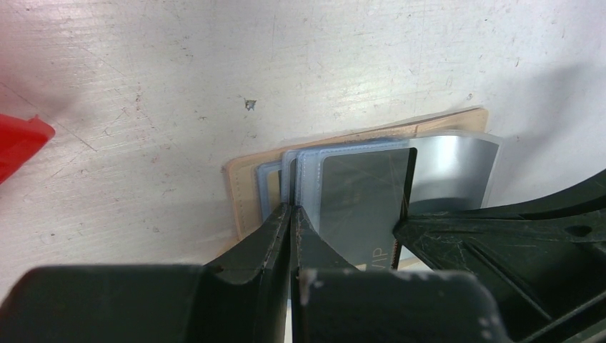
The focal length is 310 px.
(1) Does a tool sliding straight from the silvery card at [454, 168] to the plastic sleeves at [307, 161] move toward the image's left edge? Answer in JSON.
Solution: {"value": "yes"}
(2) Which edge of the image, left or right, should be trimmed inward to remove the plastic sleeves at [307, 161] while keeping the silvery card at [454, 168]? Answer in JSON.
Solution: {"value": "left"}
